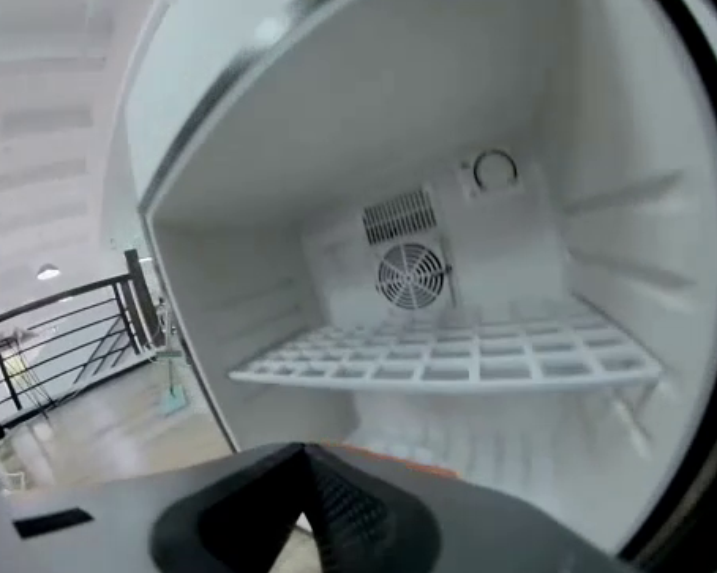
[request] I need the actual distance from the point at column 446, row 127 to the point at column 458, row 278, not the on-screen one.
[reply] About 153 millimetres.
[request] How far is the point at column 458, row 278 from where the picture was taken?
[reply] About 269 millimetres.
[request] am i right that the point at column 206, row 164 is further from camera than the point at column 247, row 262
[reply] No.
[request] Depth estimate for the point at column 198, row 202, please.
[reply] About 195 millimetres.
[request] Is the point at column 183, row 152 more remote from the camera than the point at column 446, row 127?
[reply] No.
